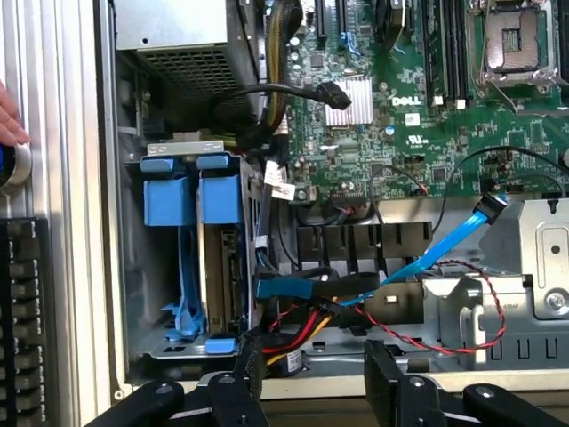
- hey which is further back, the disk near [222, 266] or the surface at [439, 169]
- The surface at [439, 169]
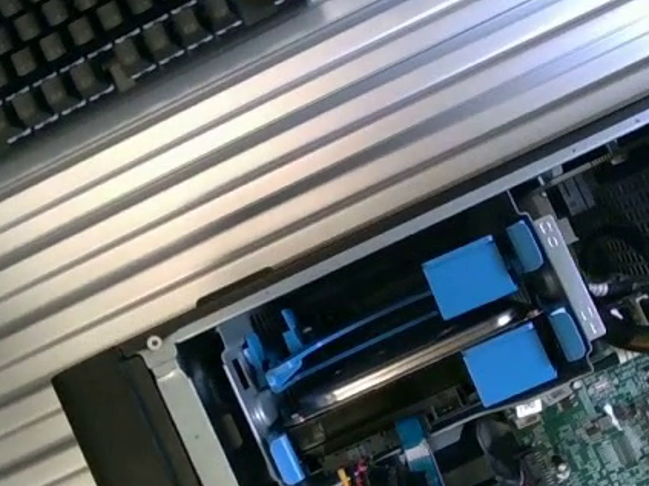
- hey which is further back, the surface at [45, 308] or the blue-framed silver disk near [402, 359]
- The surface at [45, 308]
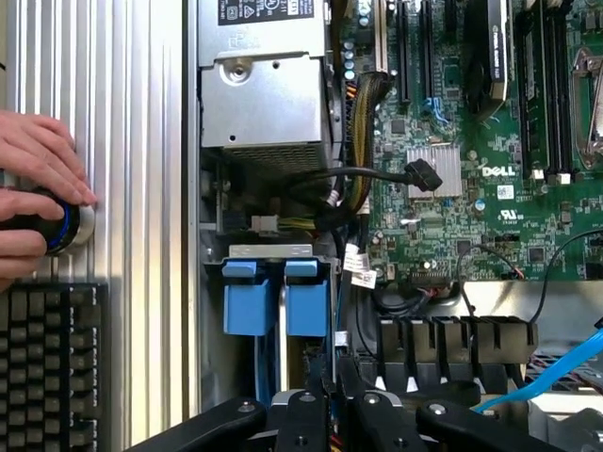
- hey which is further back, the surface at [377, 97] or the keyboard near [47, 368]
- The keyboard near [47, 368]
